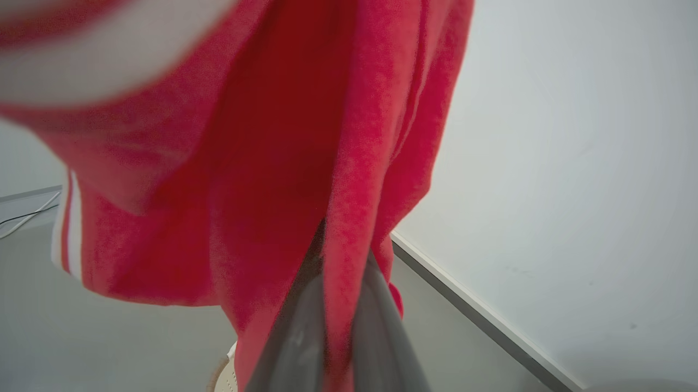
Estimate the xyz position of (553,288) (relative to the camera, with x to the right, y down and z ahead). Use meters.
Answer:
(0.410, 0.144, 0.513)

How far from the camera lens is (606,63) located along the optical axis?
1.203 ft

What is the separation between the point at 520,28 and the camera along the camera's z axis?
437 millimetres

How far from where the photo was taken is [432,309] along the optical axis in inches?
27.31

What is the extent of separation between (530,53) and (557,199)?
26.2 centimetres

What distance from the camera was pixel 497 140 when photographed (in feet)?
1.708

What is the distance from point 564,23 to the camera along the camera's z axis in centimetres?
39.0

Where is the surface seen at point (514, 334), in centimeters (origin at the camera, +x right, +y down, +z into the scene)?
(38.3, 27.1, 59.3)

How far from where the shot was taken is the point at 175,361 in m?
0.512

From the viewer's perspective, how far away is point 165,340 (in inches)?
21.21

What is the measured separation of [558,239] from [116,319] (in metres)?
0.911

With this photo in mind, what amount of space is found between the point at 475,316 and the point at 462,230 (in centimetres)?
23.1

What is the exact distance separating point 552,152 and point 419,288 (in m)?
0.455

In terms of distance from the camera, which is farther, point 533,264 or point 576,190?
point 533,264

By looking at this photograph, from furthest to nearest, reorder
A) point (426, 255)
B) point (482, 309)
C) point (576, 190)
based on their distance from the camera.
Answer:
point (426, 255)
point (482, 309)
point (576, 190)

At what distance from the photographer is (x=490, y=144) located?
532 mm

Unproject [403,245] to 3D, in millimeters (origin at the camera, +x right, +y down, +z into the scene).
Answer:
(162, 84, 778)

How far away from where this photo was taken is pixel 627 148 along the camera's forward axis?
0.376 metres

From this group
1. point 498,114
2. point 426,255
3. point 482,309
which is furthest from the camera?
point 426,255

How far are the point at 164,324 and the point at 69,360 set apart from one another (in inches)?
6.53

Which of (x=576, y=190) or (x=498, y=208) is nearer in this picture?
(x=576, y=190)

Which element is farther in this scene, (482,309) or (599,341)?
(482,309)

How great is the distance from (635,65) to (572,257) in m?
0.319
